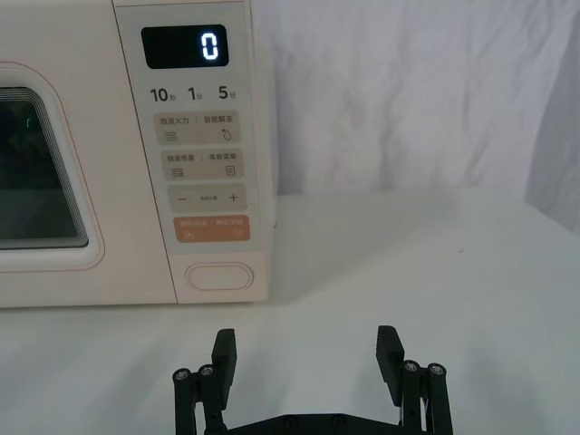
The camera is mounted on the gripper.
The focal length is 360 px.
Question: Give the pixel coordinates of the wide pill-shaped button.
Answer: (218, 276)

